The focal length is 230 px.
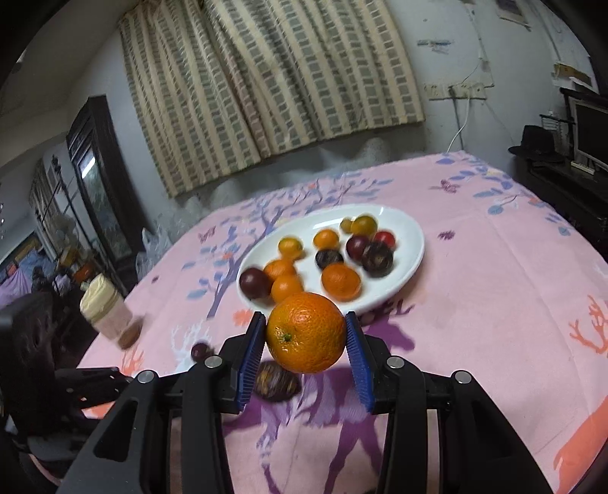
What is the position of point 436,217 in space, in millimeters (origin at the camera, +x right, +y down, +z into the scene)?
(208, -66, 327)

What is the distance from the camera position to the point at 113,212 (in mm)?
1179

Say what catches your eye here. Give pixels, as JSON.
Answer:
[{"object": "cream lid", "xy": [105, 307]}, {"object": "white plate", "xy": [409, 262]}]

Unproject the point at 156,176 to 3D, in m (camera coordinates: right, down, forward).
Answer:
(-0.958, -0.532, 1.218)

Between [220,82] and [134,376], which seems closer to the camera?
[134,376]

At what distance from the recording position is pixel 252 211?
24.62 inches

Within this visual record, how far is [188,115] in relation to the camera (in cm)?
96.6

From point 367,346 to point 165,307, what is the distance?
1.301 feet

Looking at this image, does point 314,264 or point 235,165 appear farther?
point 235,165

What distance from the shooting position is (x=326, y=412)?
0.158 metres

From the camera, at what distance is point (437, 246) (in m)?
0.270

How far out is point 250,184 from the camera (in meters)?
1.172

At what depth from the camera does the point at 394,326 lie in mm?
203

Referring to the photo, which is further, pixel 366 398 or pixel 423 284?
pixel 423 284

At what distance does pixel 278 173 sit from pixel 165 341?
0.998 meters

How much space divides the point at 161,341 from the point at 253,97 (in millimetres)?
988

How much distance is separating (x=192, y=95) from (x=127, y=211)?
88.1cm

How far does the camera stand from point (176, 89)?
869 millimetres
